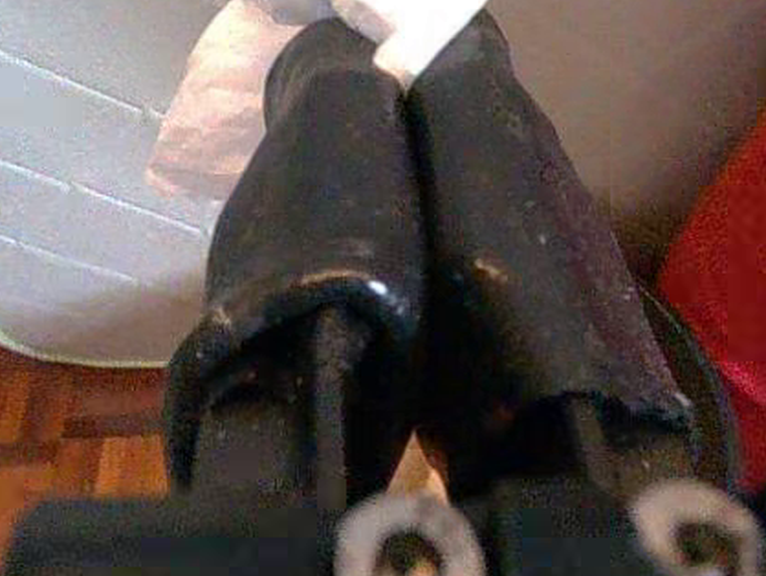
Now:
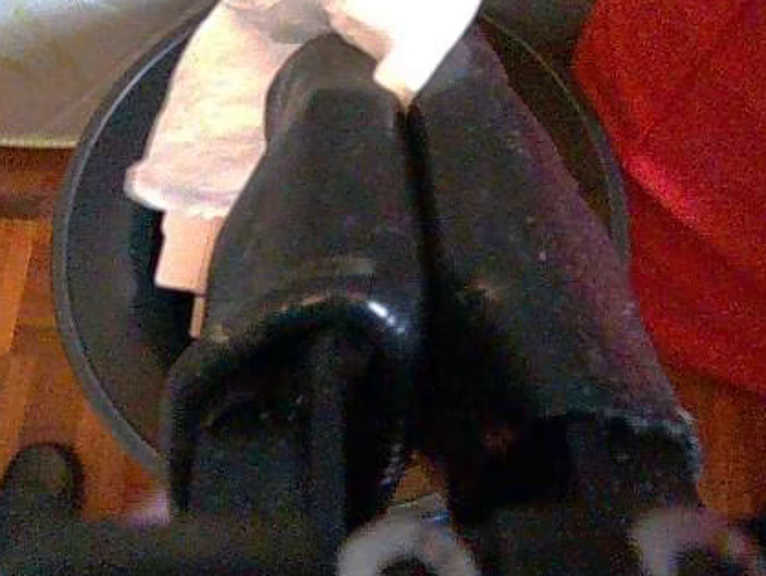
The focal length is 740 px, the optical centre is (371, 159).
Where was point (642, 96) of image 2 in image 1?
[732, 317]
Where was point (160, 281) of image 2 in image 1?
hidden
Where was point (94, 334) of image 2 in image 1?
hidden
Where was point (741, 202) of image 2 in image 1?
out of view
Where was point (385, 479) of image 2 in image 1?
on the gripper
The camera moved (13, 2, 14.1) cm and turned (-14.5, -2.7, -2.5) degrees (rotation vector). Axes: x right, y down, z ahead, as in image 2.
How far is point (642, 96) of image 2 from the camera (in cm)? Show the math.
Same point in image 1: (732, 317)
Lens distortion: small
With the camera's turn undone = (732, 317) rotated by (14.5, 2.7, 2.5) degrees = (764, 145)
Shift in x = 764 - 642 = 122 px
Pixels from centre = 764 - 371 = 393 px
Depth = (focal length × move right - pixels from centre × move ahead) / shift = (740 × 13 - 393 × 14.1) / 122 = (9620 - 5541.3) / 122 = 4078.7 / 122 = 33.4 cm
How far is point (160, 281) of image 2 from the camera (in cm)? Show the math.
Same point in image 1: hidden, so can't triangulate
Depth ≈ 44.6 cm
